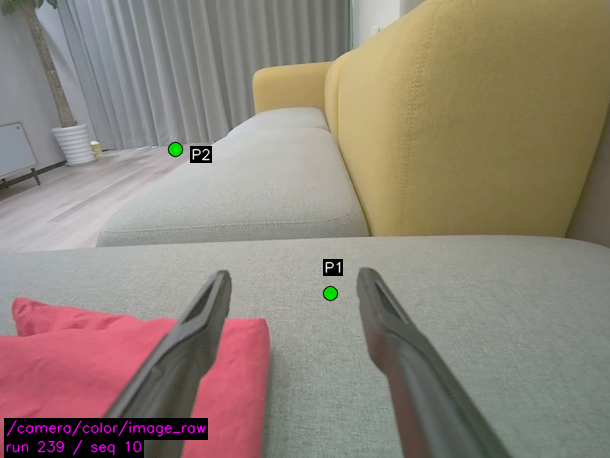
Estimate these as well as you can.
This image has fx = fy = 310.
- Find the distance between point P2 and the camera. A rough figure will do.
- 344 cm.
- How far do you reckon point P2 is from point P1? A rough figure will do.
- 359 cm.
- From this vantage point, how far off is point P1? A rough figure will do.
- 29 cm.
